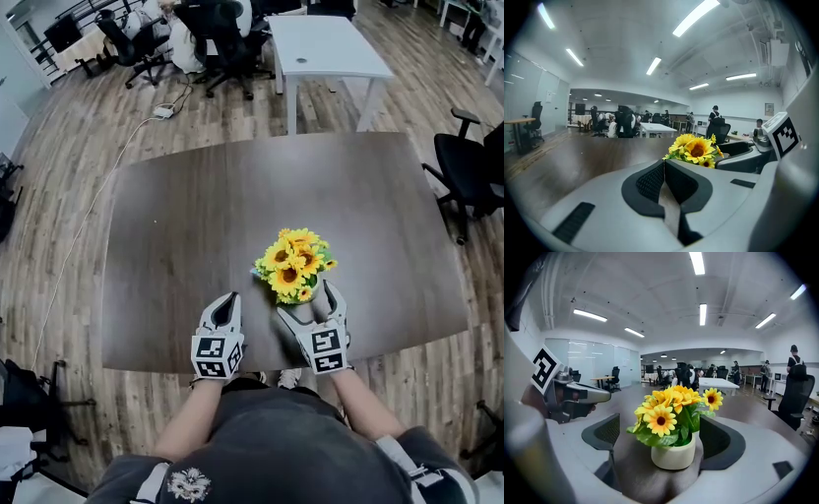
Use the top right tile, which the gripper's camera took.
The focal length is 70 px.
How far is the flowers located at <698, 149> from me, looking through this camera (meters)? Roughly is fine. Answer: 0.2
How far is pixel <727, 101> from me, looking through this camera (meters)? Roughly is fine. Answer: 3.1
How far is pixel <654, 87> from me, looking through this camera (meters)? Roughly is fine. Answer: 4.1
How far is pixel <616, 68> from me, looking through this camera (meters)? Roughly is fine. Answer: 2.8
How far is pixel <611, 83> from me, looking through this camera (meters)? Roughly is fine. Answer: 3.0
How far is pixel <681, 89> from me, looking through this camera (meters)? Roughly is fine. Answer: 4.9
